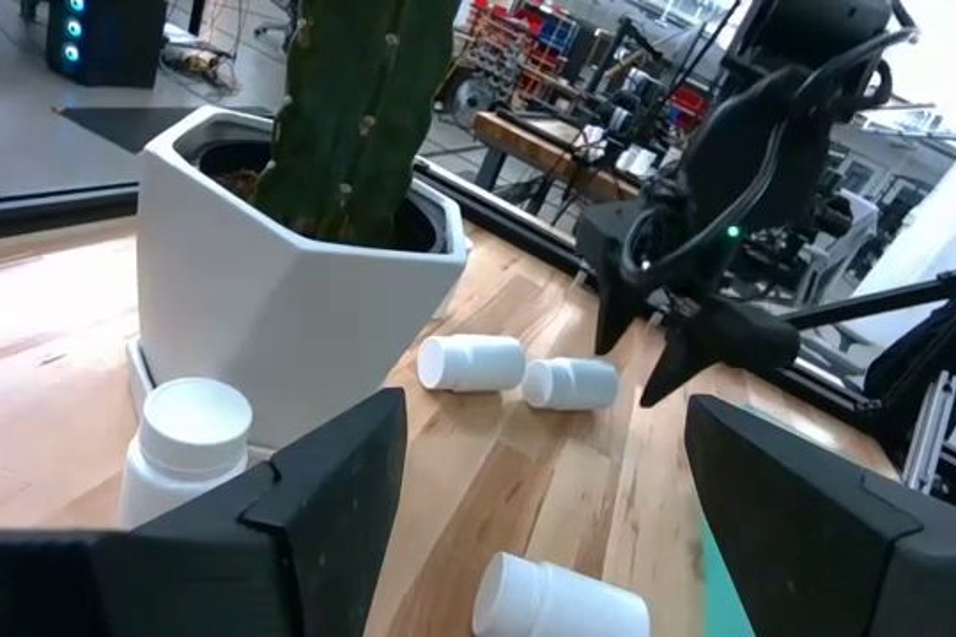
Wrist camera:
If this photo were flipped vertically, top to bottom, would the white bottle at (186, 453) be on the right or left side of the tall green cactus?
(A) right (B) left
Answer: B
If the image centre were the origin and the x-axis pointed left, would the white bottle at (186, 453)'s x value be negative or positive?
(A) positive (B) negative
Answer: A
